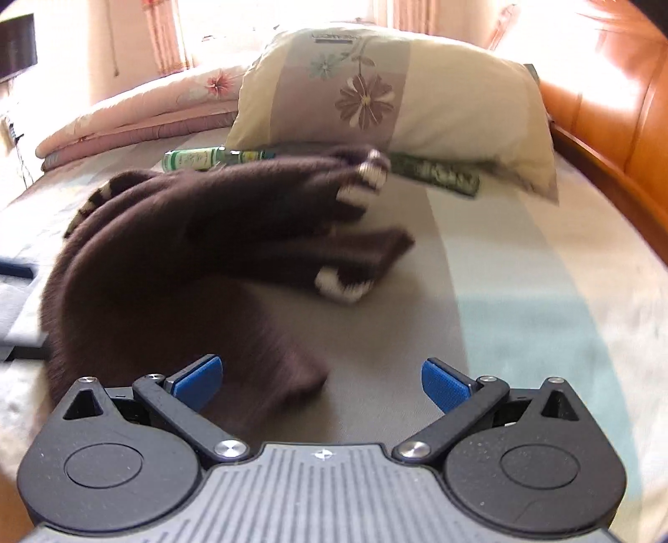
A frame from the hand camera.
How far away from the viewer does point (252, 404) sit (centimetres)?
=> approximately 19.8 cm
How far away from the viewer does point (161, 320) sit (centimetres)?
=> approximately 23.9 cm
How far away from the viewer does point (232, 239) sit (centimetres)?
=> approximately 30.0 cm
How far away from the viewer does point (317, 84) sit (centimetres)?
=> approximately 48.1 cm
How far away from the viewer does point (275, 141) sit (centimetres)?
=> approximately 55.9 cm
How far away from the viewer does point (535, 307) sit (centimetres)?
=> approximately 26.8 cm
